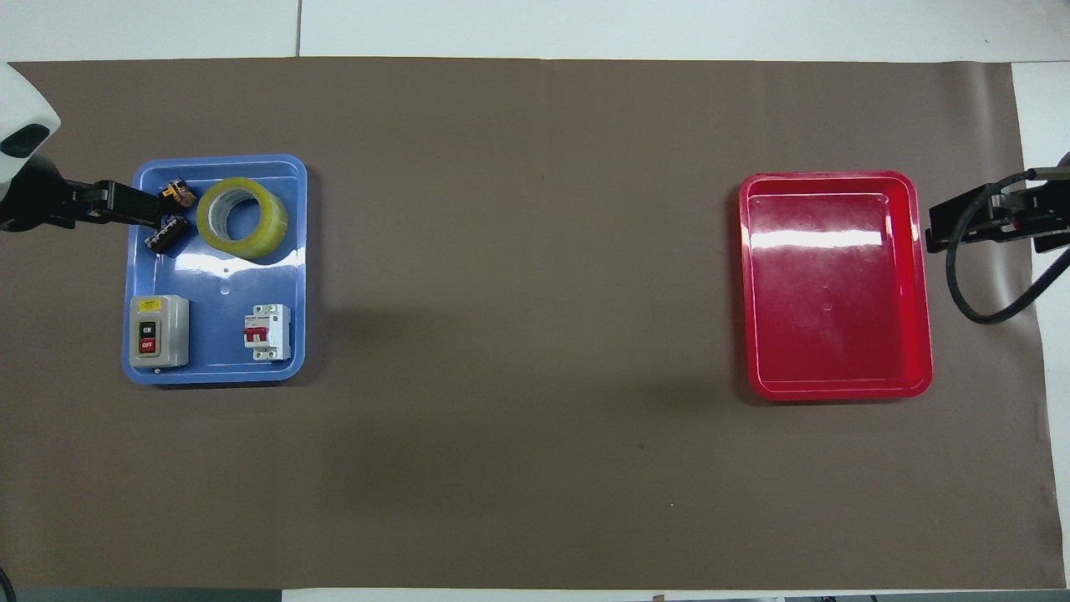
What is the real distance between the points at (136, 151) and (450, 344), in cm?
57.4
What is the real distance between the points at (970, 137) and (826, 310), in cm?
36.0
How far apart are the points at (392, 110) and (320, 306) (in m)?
0.320
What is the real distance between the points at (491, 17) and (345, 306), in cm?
51.1
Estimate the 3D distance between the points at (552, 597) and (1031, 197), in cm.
72.1
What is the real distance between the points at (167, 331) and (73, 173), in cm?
32.0
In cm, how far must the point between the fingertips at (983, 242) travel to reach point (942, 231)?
9.3
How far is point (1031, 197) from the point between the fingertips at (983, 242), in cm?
10.3
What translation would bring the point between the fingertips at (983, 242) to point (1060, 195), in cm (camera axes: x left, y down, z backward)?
4.1, -1.9, 11.7
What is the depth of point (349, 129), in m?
0.886
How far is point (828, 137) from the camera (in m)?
0.883
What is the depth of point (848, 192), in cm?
86.7
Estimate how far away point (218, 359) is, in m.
0.843
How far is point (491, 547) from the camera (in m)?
0.816
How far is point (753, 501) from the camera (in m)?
0.823
